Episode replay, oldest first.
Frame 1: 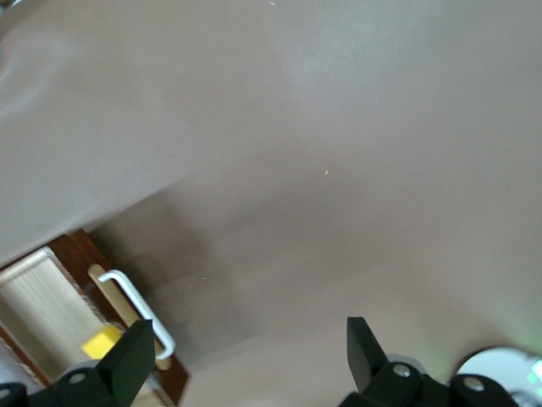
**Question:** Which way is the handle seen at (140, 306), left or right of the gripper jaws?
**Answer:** Left

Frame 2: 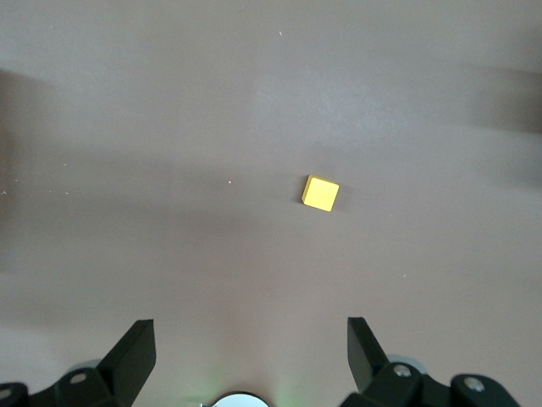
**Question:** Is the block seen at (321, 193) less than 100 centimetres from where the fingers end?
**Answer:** Yes

